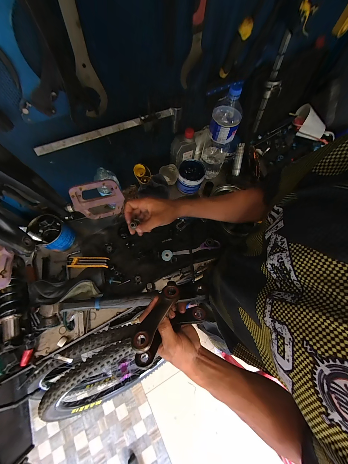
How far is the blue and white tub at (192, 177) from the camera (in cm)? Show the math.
Opposite edges: (190, 159), (190, 195)
Real span ≈ 14.0 cm
Apparent span = 195 − 159 = 36 px
Focal length ≈ 170 px
Distance = focal length × real span / apparent span = 170 × 14.0 / 36 = 66.1 cm
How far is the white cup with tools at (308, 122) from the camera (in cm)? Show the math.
Opposite edges: (309, 103), (309, 138)
Real span ≈ 14.3 cm
Apparent span = 138 − 103 = 35 px
Distance = focal length × real span / apparent span = 170 × 14.3 / 35 = 69.5 cm
